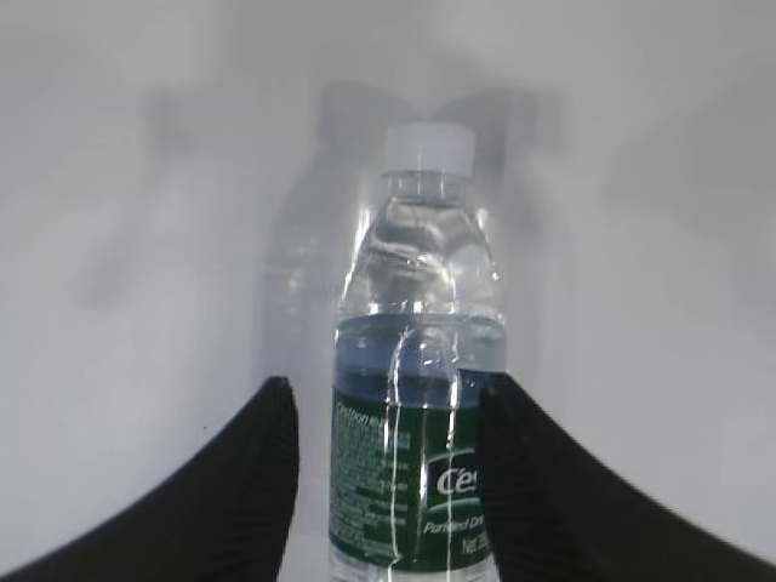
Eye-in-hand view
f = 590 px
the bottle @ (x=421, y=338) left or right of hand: right
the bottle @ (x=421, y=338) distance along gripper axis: 66 mm
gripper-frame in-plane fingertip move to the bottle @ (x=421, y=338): right: 13 mm; down: 27 mm
